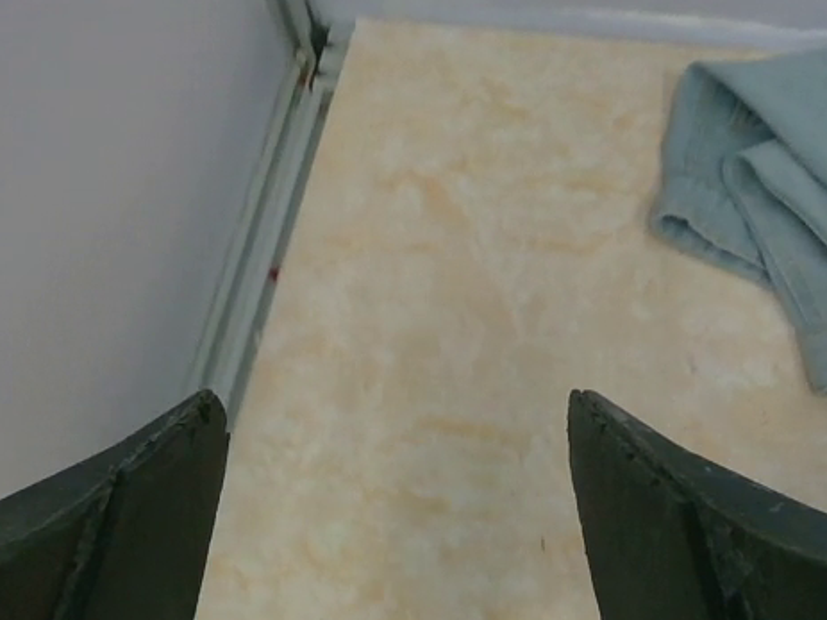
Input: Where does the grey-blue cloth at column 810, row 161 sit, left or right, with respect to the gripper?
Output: right
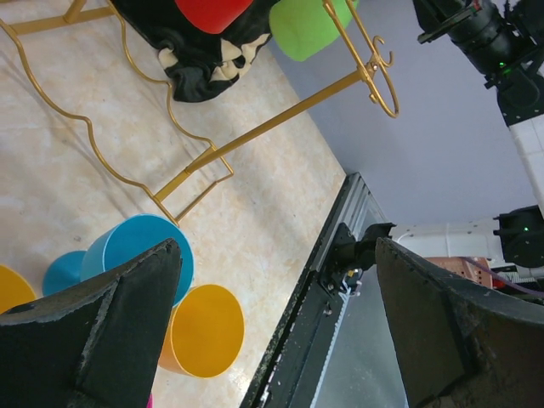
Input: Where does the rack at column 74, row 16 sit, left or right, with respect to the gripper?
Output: left
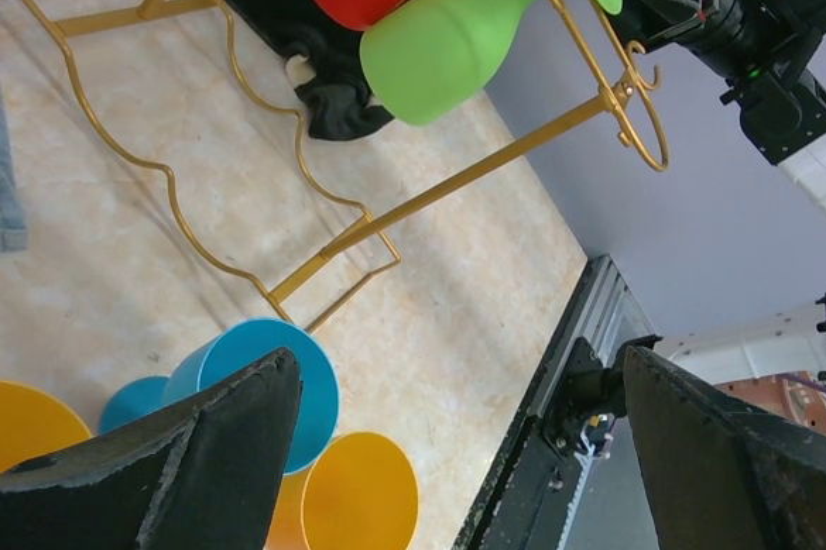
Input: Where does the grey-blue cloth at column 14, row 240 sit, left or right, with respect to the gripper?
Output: left
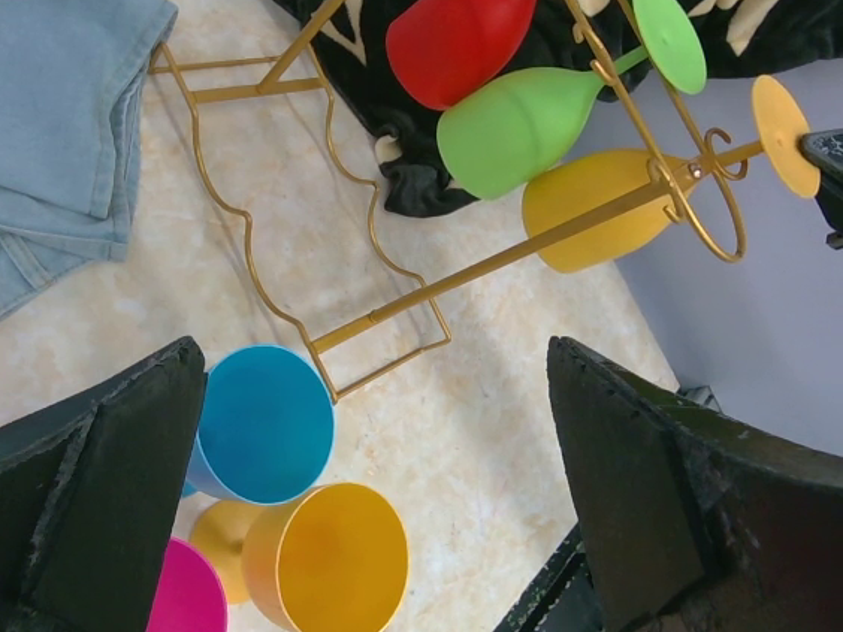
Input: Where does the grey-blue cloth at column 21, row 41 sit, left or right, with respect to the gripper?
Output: left
